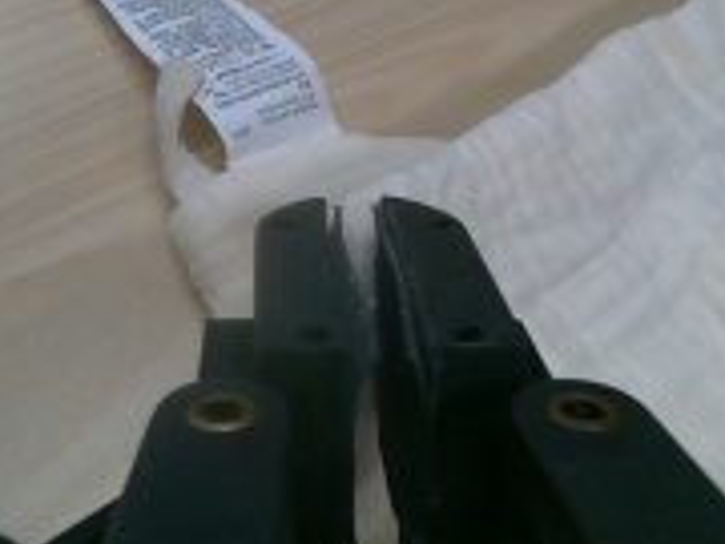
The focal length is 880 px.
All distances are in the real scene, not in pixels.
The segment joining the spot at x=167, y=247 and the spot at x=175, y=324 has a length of 0.018 m.
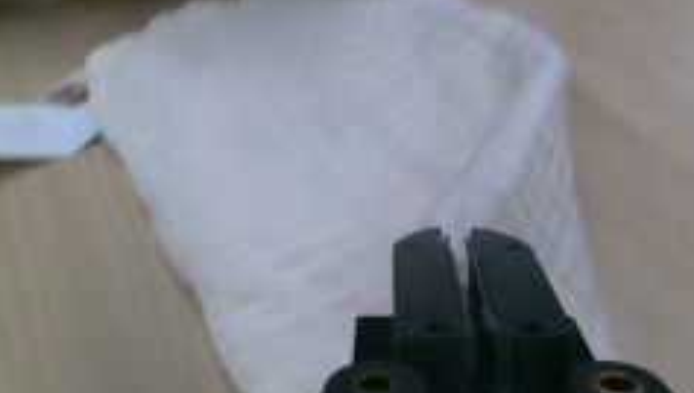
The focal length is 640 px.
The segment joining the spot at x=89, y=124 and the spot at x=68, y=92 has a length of 0.032 m.
